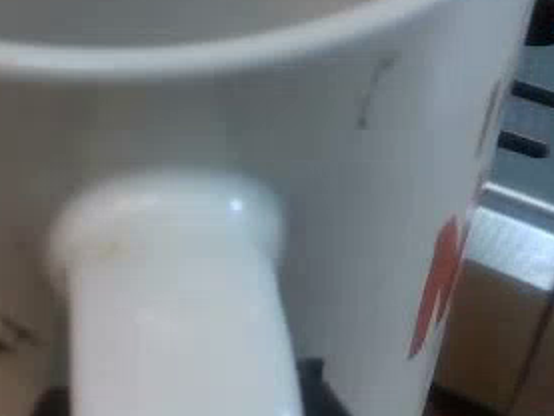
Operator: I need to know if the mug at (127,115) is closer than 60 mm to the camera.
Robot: No.
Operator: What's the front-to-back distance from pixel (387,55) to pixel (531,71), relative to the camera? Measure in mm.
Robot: 180
